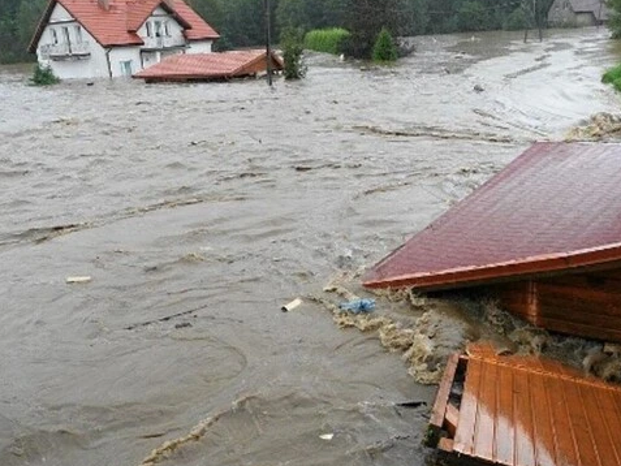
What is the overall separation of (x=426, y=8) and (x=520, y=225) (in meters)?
66.4

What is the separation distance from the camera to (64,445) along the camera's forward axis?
4.79 m

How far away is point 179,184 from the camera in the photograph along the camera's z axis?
12325mm

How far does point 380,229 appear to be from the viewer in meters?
9.21

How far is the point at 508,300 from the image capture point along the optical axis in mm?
6134

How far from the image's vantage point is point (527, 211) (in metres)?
7.44

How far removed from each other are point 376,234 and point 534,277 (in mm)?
3494

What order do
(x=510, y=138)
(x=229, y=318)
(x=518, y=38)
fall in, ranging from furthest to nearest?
(x=518, y=38) > (x=510, y=138) > (x=229, y=318)

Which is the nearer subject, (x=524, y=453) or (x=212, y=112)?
(x=524, y=453)

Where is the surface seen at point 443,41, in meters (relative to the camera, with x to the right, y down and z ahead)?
(11.56, -16.72, 56.96)

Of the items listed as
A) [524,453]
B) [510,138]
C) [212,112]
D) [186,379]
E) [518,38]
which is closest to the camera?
[524,453]

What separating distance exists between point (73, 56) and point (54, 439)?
4200 cm

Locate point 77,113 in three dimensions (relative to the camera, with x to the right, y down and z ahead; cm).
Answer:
(-834, -426, 2336)

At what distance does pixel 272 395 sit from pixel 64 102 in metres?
25.7

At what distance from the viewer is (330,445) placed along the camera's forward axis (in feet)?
15.2

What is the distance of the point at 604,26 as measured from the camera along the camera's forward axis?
229ft

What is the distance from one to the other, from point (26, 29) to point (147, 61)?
2672cm

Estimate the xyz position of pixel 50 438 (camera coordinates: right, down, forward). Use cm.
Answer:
(-196, 154, 486)

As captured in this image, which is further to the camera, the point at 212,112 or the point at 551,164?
the point at 212,112

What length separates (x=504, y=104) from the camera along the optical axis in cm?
2052

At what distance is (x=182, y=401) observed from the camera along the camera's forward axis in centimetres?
529

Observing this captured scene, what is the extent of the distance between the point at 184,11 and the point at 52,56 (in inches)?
446

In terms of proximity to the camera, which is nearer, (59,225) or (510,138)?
(59,225)
